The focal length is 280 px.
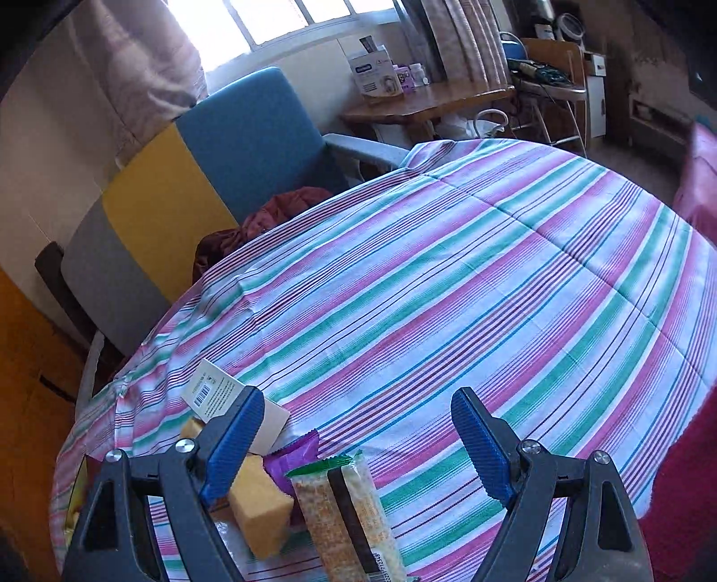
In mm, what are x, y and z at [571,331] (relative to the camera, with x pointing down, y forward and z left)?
(15, 180, -180)

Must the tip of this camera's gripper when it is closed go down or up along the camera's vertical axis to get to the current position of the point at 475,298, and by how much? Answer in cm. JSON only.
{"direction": "up", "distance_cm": 5.0}

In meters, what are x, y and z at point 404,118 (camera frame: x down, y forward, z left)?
(-0.548, 0.627, -0.133)

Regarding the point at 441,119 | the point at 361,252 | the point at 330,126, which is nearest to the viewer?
the point at 361,252

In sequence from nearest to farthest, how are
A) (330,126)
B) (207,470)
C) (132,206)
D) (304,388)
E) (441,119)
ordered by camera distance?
(207,470)
(304,388)
(132,206)
(441,119)
(330,126)

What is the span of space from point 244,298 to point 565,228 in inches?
16.54

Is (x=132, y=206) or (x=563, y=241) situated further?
(x=132, y=206)

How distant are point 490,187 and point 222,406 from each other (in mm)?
415

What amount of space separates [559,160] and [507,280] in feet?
1.021

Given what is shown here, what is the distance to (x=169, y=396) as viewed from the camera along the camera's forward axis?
0.297m

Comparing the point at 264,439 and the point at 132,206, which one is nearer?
the point at 264,439

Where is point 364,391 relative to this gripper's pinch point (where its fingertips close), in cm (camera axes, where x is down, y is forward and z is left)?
(2.9, 9.6, -0.5)

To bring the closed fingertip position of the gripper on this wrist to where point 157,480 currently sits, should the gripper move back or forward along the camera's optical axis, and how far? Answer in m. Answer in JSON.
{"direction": "back", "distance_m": 0.075}

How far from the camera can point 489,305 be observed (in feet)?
0.749

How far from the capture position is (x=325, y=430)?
21.5cm

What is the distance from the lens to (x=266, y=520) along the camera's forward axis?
13.3cm

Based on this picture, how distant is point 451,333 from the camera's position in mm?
228

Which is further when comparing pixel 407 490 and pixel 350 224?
pixel 350 224

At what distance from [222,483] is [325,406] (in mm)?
166

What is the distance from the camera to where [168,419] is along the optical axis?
27.7 centimetres

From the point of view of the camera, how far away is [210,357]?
1.056 feet

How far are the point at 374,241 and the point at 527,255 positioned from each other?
18.5 centimetres

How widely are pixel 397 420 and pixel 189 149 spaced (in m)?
0.912

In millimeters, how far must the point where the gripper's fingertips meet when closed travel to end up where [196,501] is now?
92

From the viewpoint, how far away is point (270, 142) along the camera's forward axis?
703mm

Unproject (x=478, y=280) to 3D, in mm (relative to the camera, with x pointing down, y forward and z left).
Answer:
(-32, 248, -117)

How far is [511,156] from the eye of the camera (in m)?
0.362
